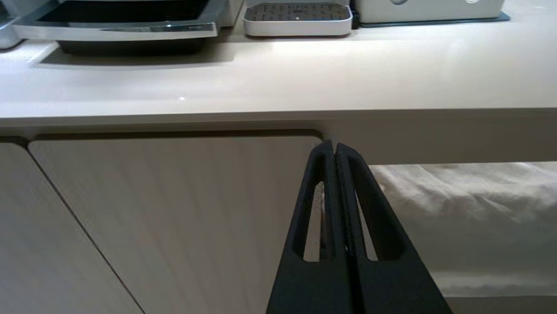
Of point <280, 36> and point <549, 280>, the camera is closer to point <280, 36>.
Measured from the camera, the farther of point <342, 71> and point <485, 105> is point <342, 71>.
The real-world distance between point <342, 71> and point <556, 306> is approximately 841 millimetres.
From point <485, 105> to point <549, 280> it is 591 millimetres.
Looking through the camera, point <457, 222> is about 759 millimetres away.
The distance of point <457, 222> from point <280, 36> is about 547 millimetres.
